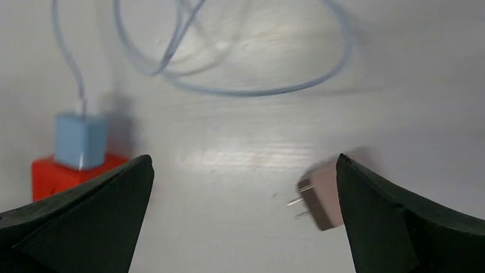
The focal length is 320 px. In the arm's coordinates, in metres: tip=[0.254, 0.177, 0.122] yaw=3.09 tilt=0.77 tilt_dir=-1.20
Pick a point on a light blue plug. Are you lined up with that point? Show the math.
Light blue plug: pixel (81, 135)
Going straight down, the gripper lands at: (302, 123)
Offset right in the picture: about -0.178 m
Offset up in the picture: about -0.014 m
Picture right, in the arm's axes = (cos(yaw), sin(yaw)) = (cos(3.09), sin(3.09)) = (-0.999, 0.052)
Picture up, in the arm's axes = (-sin(yaw), cos(yaw)) = (-0.052, -0.999)
Move = offset right * picture right + offset up * picture up = -0.178 * (-0.999, 0.052) + (-0.014) * (-0.052, -0.999) = (0.179, 0.005) m
Target = tip + move = (0.254, 0.177) + (0.179, 0.005) = (0.433, 0.182) m
Distance to move = sqrt(0.179^2 + 0.005^2) = 0.179 m
Lined up (within 0.02 m)? 0.179 >= 0.02, so no
